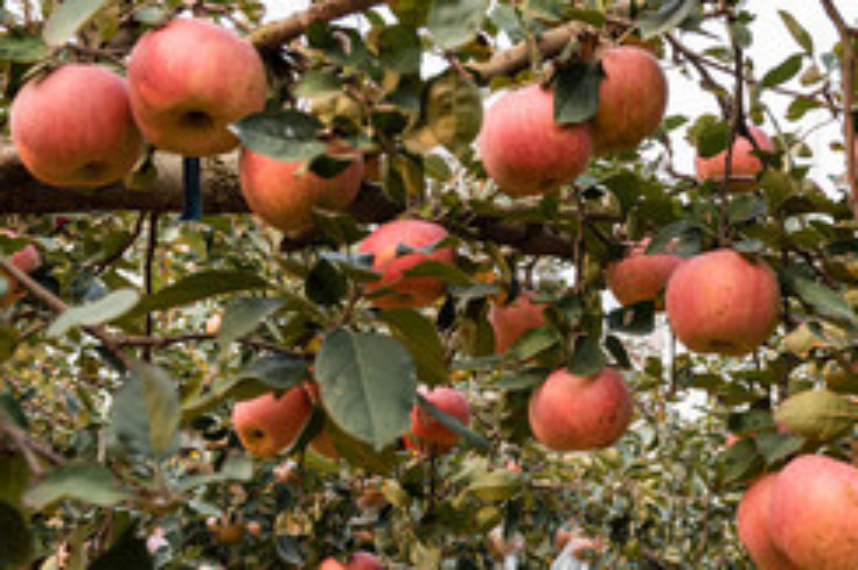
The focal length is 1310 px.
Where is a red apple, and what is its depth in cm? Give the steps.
Position in the image: (194, 85)
Edge pixels: (134, 113), (257, 57)
Apparent size = √((257 − 134)² + (113 − 57)²) = 135 px
Real size ≈ 7.7 cm
Distance from the camera = focal length × real size / apparent size = 1310 × 7.7 / 135 = 74.7 cm
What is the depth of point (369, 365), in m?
0.689
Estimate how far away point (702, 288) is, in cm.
86.6
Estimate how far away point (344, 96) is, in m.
0.749
